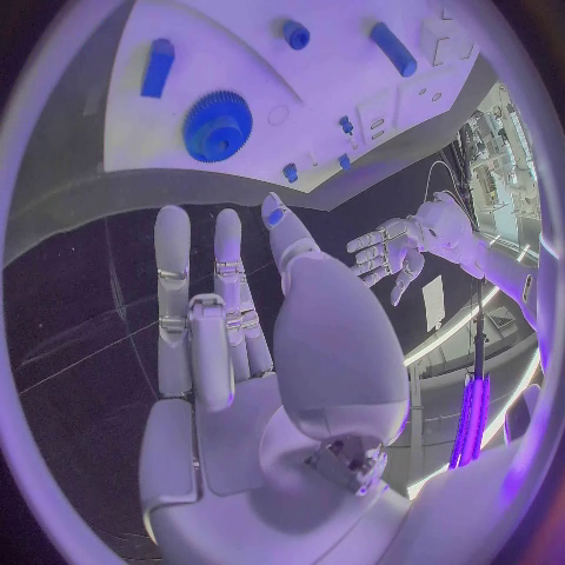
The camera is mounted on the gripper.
When point column 194, row 276 and the gear located at column 218, row 126 are compared by camera distance, the farther is point column 194, row 276.
Compared with point column 143, row 364, point column 401, row 310 is farther from the lens by 47.2 cm.
Between point column 217, row 150 and point column 199, row 246, the one that lies farther from the camera is point column 199, row 246.
The nearer to the camera, of point column 334, row 130 and point column 152, row 175, is point column 152, row 175.
Between point column 152, row 175 and the gear located at column 218, row 126, the distance is 8.9 cm.
The actual distance between point column 401, row 310 and point column 194, row 276 is close to 128.3 cm.
